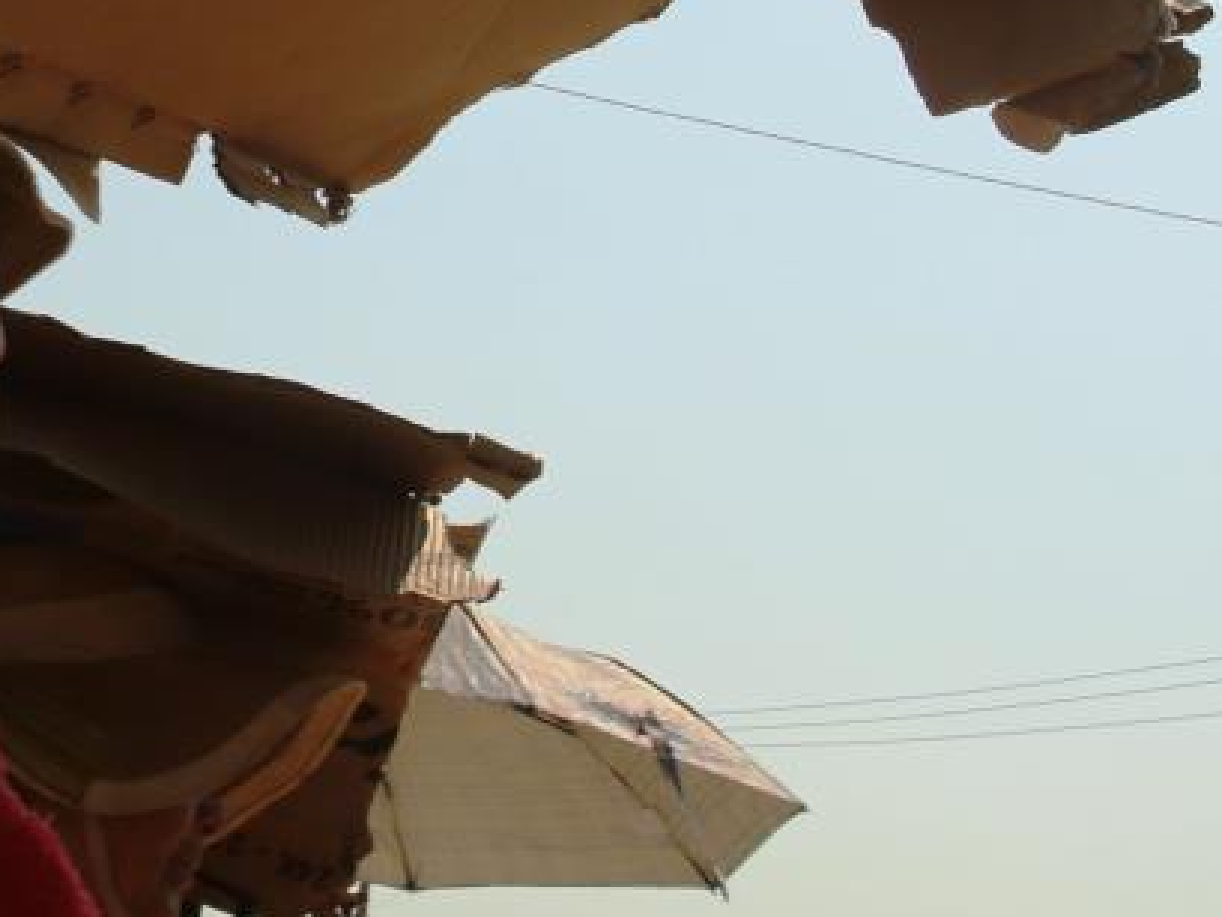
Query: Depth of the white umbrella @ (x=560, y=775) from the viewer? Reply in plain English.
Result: Looking through the camera, the white umbrella @ (x=560, y=775) is about 4.44m away.
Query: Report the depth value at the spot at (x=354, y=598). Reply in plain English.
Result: The spot at (x=354, y=598) has a depth from the camera of 1.99m.
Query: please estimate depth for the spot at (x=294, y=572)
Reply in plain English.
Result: Along the camera's viewing axis, the spot at (x=294, y=572) is 1.96m out.
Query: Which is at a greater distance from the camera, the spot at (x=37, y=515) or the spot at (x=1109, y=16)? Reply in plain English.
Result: Out of the spot at (x=37, y=515) and the spot at (x=1109, y=16), the one further from the camera is the spot at (x=37, y=515).
